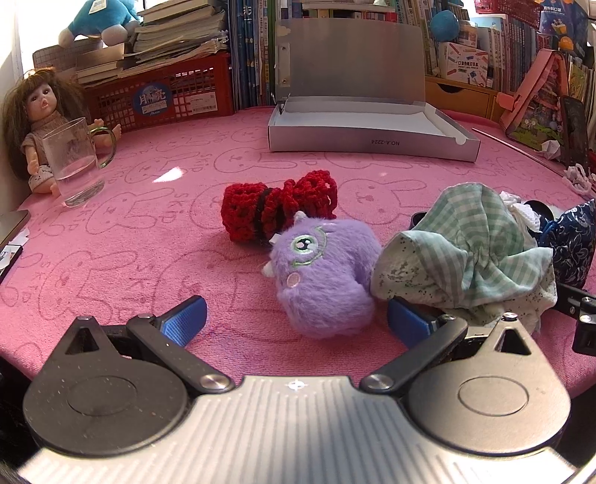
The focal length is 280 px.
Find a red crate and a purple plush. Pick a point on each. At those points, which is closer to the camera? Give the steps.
Red crate: pixel (193, 88), depth: about 50.4 cm
Purple plush: pixel (321, 263), depth: about 14.6 cm
Depths: 14.6 < 50.4
Closer to the camera: purple plush
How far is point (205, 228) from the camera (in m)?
0.228
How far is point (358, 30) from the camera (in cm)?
45.3
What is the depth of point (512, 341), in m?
0.071
